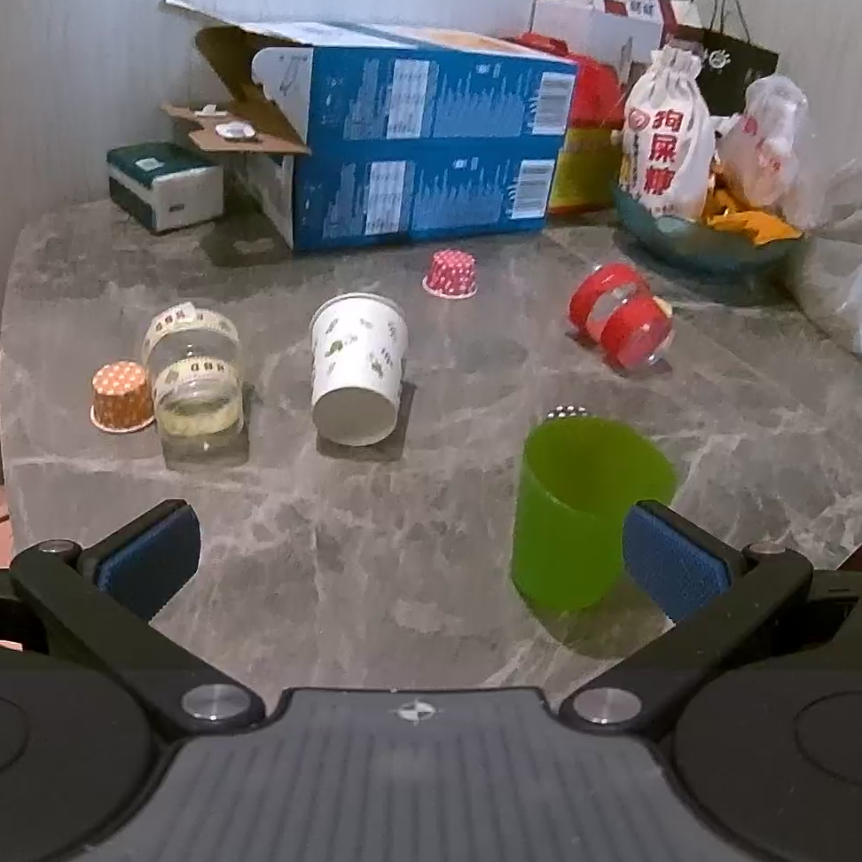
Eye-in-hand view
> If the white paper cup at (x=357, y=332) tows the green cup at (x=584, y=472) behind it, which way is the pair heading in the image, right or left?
left
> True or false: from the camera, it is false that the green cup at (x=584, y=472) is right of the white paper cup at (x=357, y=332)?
false
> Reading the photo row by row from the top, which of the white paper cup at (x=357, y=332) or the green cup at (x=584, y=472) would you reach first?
the white paper cup
